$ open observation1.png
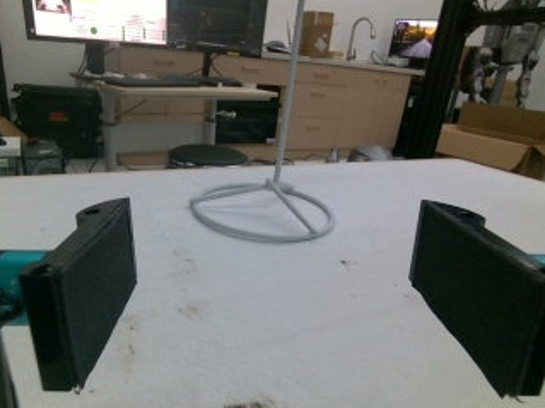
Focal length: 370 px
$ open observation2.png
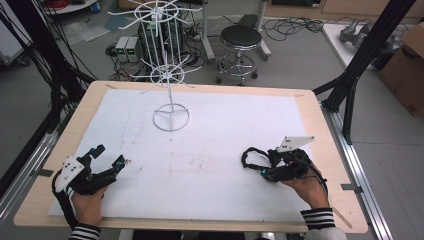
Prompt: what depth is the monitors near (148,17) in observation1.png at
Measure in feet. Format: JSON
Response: {"estimate_ft": 5.3}

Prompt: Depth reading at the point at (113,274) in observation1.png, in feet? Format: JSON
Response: {"estimate_ft": 0.3}

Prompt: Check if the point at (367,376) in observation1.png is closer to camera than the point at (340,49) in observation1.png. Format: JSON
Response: {"estimate": true}

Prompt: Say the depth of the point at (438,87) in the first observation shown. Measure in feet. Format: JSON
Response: {"estimate_ft": 4.9}

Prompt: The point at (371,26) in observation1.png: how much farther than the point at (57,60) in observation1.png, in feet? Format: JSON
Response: {"estimate_ft": 2.2}

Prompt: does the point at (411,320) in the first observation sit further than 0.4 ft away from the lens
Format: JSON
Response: {"estimate": true}

